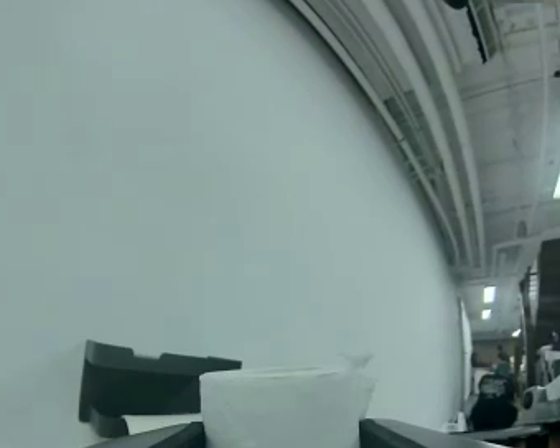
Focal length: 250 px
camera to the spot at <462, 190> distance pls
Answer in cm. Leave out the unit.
208.6

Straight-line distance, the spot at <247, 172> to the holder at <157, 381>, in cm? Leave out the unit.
42.1

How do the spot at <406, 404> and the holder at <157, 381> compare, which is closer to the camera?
holder at <157, 381>

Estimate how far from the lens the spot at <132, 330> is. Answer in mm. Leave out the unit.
260

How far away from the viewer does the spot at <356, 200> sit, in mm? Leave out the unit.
975

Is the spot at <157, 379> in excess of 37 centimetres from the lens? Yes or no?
no

